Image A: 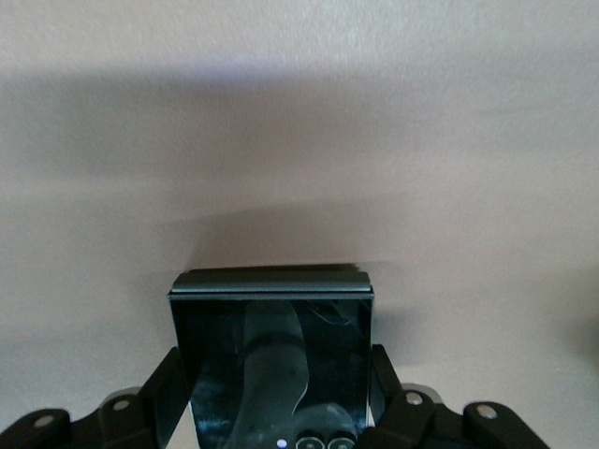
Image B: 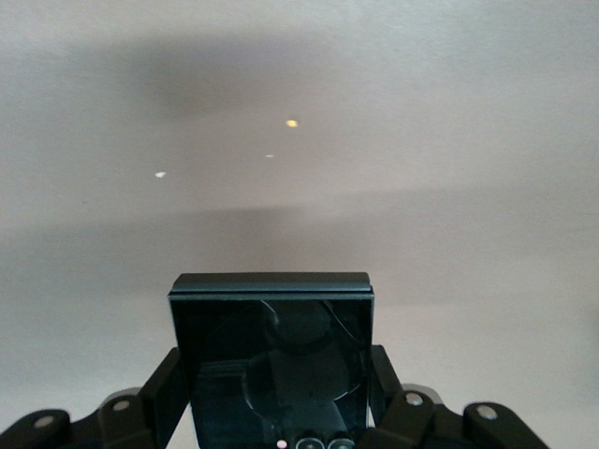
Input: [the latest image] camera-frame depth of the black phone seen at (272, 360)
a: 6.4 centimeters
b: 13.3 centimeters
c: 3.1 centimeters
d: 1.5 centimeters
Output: b
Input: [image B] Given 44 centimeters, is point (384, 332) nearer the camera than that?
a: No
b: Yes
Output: b
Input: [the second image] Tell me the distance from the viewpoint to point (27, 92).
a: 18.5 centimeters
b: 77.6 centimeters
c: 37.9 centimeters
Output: a
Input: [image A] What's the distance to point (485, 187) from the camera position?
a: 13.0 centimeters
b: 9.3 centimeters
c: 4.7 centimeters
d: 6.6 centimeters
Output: a
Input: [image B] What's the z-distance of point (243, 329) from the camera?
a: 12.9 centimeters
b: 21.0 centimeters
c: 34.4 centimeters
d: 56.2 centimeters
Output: a
